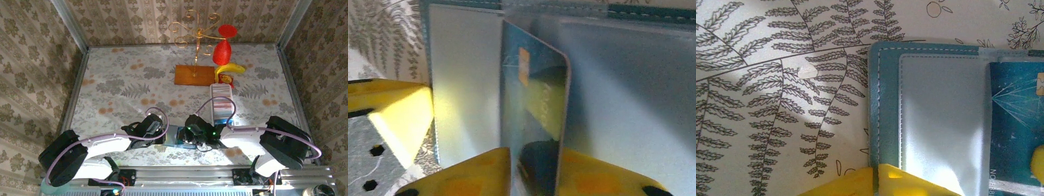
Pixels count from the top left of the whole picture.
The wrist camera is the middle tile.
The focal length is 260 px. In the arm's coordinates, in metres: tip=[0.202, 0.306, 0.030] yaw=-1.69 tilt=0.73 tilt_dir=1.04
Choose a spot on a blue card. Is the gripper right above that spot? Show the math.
Blue card: at (533, 88)
Going straight down, the gripper lands at: (528, 160)
Gap right in the picture ≈ 0.004 m
Gap up in the picture ≈ 0.028 m
Picture right, in the arm's axes = (cos(yaw), sin(yaw)) = (cos(-1.69), sin(-1.69)) = (-0.119, -0.993)
Picture up, in the arm's axes = (-sin(yaw), cos(yaw)) = (0.993, -0.119)
Move = gap right * picture right + gap up * picture up = 0.004 * (-0.119, -0.993) + 0.028 * (0.993, -0.119) = (0.027, -0.007) m
Goal = tip + move = (0.202, 0.306) + (0.027, -0.007) = (0.229, 0.299) m
Distance to move = sqrt(0.027^2 + (-0.007)^2) = 0.028 m
Lined up (within 0.02 m)? 0.028 >= 0.02, so no
